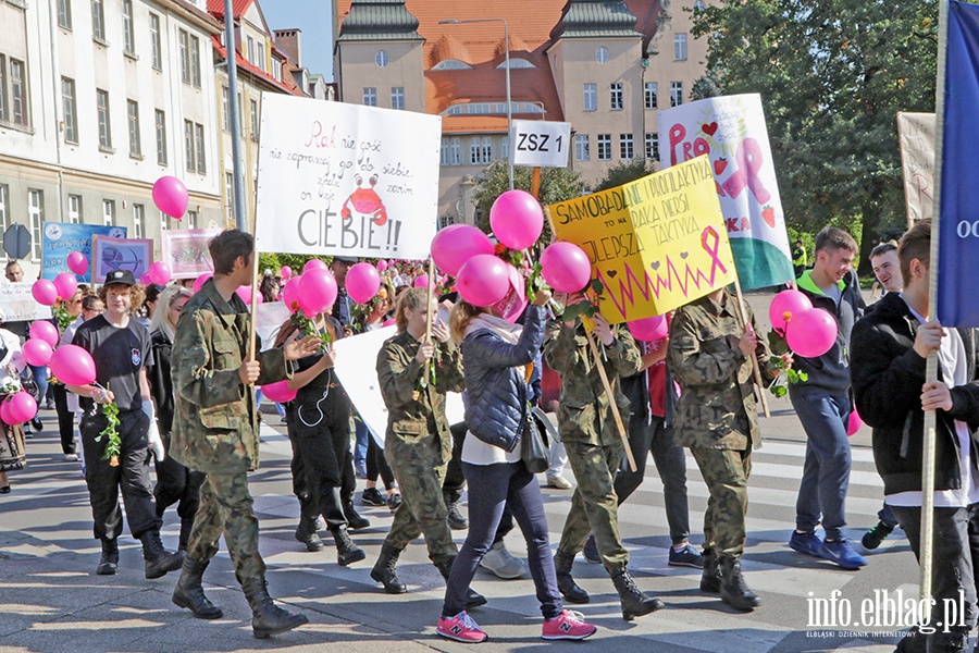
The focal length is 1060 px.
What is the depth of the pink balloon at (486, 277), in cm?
497.3
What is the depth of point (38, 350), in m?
9.26
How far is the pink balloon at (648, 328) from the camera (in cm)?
609.8
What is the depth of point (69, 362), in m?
6.53
